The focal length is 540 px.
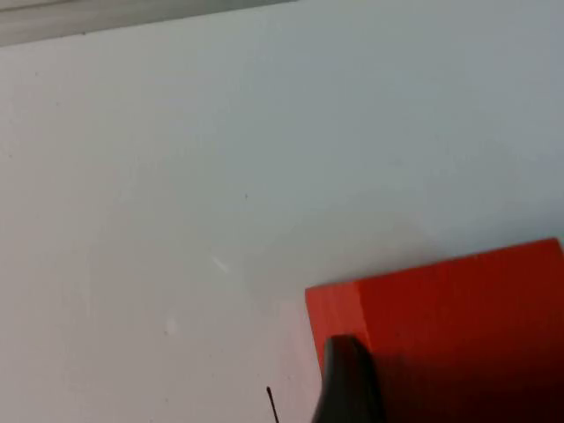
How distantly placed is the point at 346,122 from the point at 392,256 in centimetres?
4.6

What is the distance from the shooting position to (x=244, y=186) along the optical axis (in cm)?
16.9

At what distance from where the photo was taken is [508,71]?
7.57 inches

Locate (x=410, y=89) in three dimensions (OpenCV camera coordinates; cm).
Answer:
(4.2, -4.5, 18.5)

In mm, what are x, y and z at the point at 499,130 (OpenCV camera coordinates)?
(74, -31, 188)

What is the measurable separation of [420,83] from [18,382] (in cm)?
15.4

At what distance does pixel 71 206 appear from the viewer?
15.9 cm

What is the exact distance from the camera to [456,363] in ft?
0.346

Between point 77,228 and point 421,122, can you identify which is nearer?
point 77,228

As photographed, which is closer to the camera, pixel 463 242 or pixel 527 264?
pixel 527 264

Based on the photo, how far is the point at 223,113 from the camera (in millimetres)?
172

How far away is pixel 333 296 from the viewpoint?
132 millimetres

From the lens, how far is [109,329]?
0.155 m

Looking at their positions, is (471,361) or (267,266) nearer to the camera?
(471,361)

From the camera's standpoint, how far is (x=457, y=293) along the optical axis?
0.361 ft

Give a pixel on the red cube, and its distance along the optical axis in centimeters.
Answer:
[458, 327], 10.8 centimeters

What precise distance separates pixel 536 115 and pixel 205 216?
0.396 ft

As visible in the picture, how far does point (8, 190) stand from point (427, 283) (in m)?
0.120
